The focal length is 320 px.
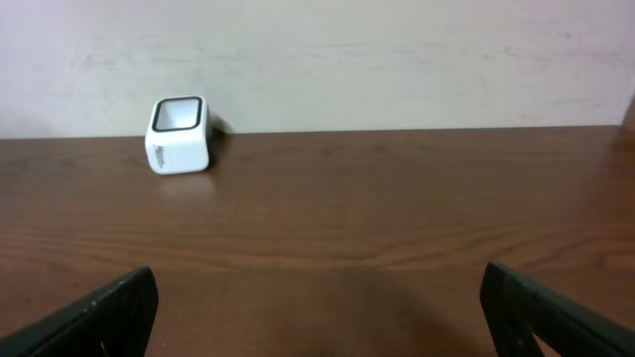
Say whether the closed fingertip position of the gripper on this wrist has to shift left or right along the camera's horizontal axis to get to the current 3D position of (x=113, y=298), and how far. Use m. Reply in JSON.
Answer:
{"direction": "left", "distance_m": 0.047}

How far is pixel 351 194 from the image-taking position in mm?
428

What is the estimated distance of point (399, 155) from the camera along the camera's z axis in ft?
1.708

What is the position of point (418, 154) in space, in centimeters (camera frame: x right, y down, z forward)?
(16.7, -3.7, 51.8)

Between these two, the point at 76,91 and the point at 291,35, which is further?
the point at 76,91

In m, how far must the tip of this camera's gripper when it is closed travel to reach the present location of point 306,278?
0.226

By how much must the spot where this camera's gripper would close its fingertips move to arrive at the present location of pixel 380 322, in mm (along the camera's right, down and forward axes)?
(55, 87, 172)

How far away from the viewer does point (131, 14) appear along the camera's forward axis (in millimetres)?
520

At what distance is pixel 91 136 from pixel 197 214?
39.5cm

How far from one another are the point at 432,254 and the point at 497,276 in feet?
0.846

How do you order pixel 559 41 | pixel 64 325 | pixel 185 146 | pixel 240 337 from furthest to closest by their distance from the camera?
pixel 559 41 → pixel 185 146 → pixel 240 337 → pixel 64 325

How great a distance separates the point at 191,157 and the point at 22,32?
0.386m

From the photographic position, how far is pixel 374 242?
1.148 feet

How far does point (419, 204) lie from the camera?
0.403m

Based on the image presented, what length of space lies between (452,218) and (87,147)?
634mm

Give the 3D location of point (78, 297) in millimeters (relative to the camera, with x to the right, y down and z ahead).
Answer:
(-222, 114, 300)

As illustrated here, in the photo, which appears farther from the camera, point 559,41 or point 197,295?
point 559,41

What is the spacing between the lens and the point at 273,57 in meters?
0.544

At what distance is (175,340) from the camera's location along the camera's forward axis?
0.854ft

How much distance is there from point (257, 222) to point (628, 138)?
63.0 cm

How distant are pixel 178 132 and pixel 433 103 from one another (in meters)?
0.432

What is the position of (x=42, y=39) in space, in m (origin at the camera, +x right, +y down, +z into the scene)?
(-0.465, -0.236, 0.545)

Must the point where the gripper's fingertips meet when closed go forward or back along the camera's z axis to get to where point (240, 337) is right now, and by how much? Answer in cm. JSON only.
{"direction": "forward", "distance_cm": 16.6}

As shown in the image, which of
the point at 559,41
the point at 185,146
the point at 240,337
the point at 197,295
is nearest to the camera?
the point at 240,337

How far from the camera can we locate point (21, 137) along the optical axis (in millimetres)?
641

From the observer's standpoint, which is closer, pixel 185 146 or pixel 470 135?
pixel 185 146

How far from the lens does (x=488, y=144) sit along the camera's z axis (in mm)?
541
